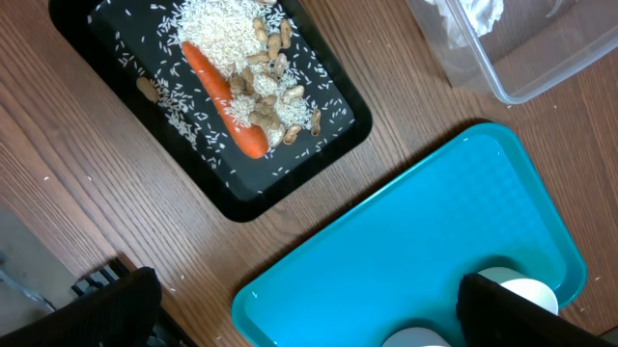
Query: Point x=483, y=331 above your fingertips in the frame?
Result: No
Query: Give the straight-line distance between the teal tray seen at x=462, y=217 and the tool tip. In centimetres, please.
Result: 36.0 centimetres
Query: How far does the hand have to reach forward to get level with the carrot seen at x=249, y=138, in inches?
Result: 9.3 inches
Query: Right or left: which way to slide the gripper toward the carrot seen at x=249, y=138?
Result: Left
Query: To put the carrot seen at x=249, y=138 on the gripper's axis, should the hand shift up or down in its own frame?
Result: Down
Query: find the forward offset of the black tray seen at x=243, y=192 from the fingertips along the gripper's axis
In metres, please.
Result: 0.248 metres
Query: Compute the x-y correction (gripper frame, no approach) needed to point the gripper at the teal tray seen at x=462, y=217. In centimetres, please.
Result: 19.3 centimetres right; 15.2 centimetres down
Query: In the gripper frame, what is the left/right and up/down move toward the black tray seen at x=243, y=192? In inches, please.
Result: 3.0 inches left; 4.2 inches down
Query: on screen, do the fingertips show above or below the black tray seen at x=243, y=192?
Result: Below
